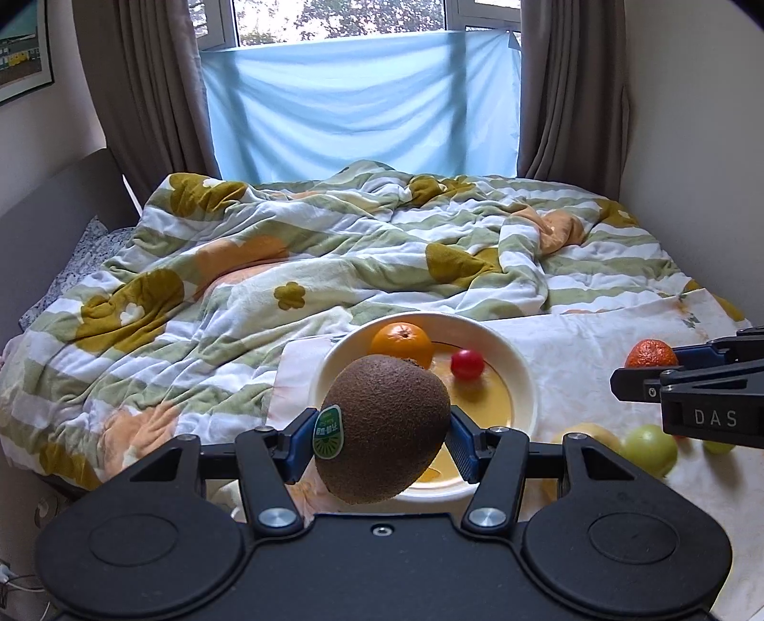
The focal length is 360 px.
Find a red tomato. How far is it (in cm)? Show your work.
Pixel: (468, 365)
Edge pixels: (467, 349), (467, 380)
Span in pixels = 380 - 349 = 31 px
Real span ≈ 2.8 cm
Distance from the camera = focal length × real span / span in pixels = 360 × 2.8 / 31 = 32.5 cm
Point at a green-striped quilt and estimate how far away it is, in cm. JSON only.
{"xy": [168, 341], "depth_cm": 68.5}
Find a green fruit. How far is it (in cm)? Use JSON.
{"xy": [651, 449], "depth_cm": 21.3}
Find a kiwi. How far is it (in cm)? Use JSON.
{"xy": [394, 404], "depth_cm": 11.9}
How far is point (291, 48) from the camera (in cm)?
100.5
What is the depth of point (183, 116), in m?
0.987
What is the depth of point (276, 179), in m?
1.388
